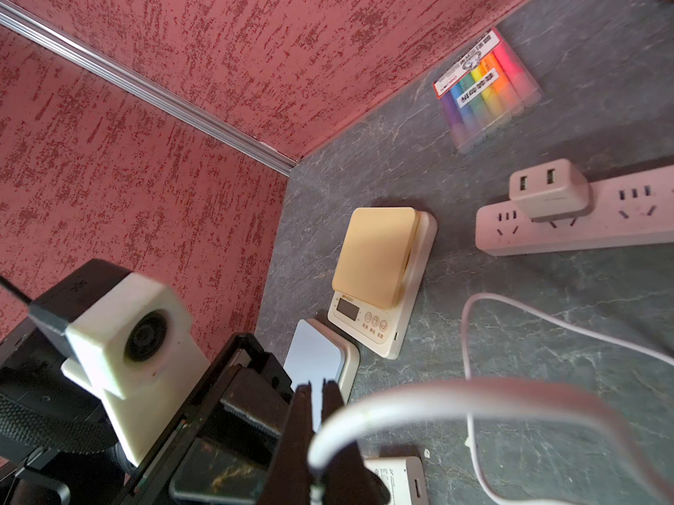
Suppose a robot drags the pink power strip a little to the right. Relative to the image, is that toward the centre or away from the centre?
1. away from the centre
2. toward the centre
1. away from the centre
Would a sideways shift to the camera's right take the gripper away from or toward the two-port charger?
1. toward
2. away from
1. toward
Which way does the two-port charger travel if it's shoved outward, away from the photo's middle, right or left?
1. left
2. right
2. right
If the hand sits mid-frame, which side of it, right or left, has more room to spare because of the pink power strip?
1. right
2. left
2. left
